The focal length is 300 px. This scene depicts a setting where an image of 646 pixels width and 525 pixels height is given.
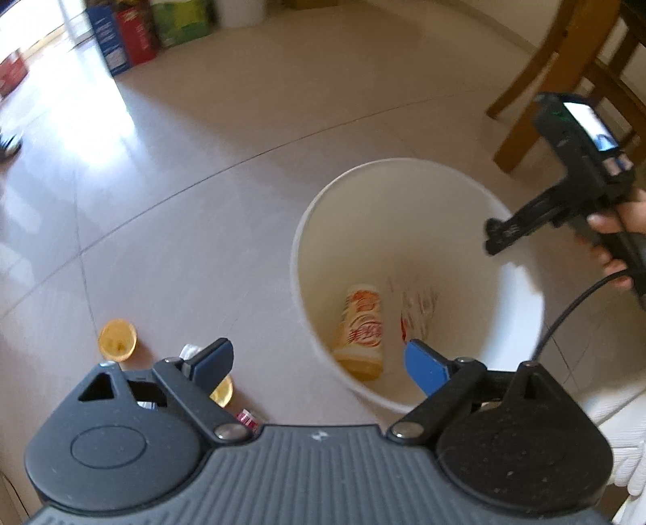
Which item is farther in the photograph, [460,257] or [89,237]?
[89,237]

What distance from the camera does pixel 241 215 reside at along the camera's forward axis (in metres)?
0.568

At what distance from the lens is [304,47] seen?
34.11 inches

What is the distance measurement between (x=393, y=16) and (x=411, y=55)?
1.769ft

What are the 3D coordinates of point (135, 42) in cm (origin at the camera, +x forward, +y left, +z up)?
(75.2, 71.3, 89.1)

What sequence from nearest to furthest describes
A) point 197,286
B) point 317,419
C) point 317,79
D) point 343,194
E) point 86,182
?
point 343,194
point 317,419
point 197,286
point 86,182
point 317,79

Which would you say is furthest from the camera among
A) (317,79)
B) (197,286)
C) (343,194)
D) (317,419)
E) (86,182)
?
(317,79)

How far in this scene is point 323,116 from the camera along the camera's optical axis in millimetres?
695

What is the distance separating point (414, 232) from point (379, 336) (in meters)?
0.172

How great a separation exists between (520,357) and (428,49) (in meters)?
1.244

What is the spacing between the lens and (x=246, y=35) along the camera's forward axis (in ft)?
3.007

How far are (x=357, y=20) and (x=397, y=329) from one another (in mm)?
1351

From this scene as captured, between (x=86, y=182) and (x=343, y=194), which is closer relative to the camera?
(x=343, y=194)

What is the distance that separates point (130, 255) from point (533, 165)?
1.057m

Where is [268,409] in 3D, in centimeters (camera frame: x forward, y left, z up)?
(43.4, 7.8, -21.2)

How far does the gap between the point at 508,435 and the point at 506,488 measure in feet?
0.058

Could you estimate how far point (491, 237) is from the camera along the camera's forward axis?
29.5 cm

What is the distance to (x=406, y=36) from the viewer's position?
97.7cm

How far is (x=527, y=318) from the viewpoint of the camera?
0.255m

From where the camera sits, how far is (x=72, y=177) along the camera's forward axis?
0.608m

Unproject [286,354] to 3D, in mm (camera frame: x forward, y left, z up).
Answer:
(469, 52, -131)

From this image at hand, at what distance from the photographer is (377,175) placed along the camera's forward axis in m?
0.290

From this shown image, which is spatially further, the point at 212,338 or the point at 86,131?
the point at 86,131
